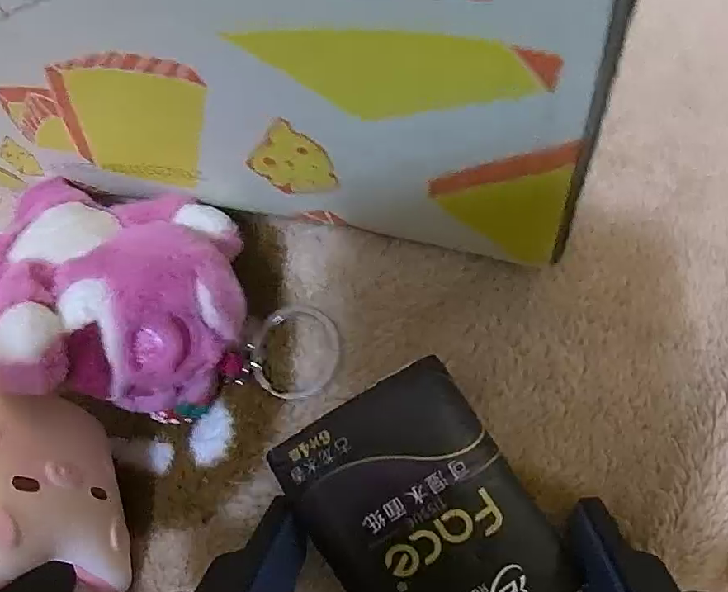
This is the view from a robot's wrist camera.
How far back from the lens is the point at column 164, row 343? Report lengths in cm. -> It's roughly 10.7cm from the lens.
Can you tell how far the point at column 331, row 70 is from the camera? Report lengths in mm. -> Looks like 83mm.
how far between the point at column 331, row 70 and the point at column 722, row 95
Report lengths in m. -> About 0.146m, straight-line.
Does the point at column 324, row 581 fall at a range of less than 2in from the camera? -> No.
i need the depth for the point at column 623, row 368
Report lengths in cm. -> I'd estimate 11.4cm.
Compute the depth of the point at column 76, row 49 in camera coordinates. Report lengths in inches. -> I'd say 3.5in.
